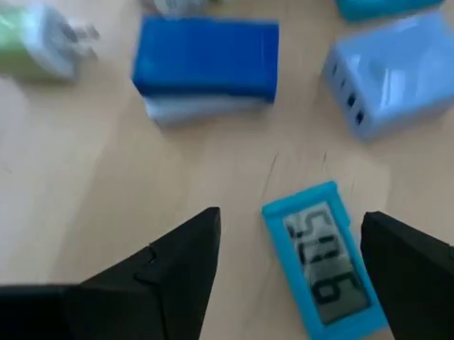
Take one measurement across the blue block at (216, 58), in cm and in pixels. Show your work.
Actual size: about 5.9 cm
Edge pixels: (136, 56), (277, 61)
Size in pixels = sqrt((277 - 136)^2 + (61 - 56)^2) = 141 px
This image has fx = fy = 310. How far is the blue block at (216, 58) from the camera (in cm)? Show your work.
Distance = focal length * actual size / size in pixels = 310 * 5.9 / 141 = 13.0 cm
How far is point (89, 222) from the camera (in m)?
0.14
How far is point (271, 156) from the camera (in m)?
0.15
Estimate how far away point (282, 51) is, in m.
0.17
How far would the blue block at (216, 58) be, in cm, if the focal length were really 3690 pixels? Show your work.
Distance = focal length * actual size / size in pixels = 3690 * 5.9 / 141 = 154.4 cm
